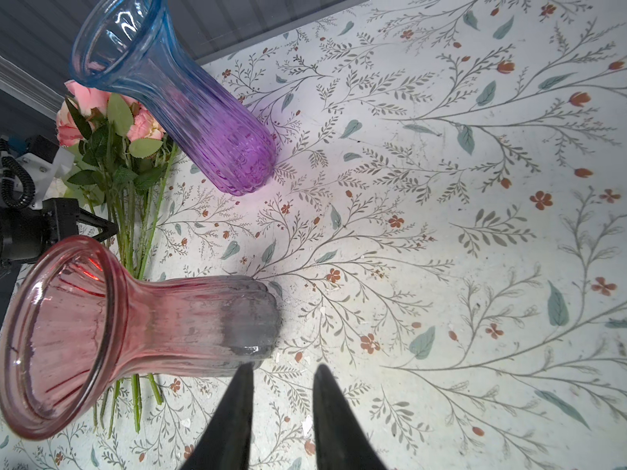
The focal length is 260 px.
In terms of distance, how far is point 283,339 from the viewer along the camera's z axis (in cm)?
31.0

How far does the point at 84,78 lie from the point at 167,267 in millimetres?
264

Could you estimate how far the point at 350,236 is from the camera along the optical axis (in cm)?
31.9

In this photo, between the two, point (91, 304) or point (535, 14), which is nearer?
point (91, 304)

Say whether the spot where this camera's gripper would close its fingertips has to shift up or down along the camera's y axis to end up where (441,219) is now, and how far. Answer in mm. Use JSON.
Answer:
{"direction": "up", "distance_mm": 64}

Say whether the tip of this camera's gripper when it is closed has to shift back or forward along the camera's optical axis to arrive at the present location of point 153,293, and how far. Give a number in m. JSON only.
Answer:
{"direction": "forward", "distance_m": 0.066}

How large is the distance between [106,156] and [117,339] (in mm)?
390

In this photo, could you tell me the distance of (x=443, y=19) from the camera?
1.171 feet

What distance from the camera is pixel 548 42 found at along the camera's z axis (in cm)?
31.2

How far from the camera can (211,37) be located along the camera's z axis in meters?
0.49

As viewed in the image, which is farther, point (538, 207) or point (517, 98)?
point (517, 98)

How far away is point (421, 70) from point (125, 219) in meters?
0.50

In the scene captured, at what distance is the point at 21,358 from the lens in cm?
14.1

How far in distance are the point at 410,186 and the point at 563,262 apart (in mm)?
142

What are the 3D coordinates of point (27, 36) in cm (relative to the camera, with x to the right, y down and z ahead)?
(-58.5, -38.2, 46.4)

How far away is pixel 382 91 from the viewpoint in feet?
1.17

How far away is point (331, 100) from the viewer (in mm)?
377

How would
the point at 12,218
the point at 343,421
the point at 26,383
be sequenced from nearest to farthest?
the point at 343,421 → the point at 26,383 → the point at 12,218

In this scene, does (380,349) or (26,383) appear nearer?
(26,383)

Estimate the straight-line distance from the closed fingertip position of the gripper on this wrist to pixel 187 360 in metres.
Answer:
0.13

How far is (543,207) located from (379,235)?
0.15 metres

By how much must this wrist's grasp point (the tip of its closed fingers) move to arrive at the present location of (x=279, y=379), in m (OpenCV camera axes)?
(-0.028, 0.105, 0.206)

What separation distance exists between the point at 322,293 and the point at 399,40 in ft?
1.09

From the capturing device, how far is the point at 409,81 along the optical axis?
349 millimetres

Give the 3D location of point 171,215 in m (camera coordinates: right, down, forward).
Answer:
(-0.237, -0.031, 0.413)

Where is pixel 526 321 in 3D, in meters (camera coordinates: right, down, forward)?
(0.183, 0.070, 0.256)

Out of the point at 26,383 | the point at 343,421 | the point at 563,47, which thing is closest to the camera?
the point at 343,421
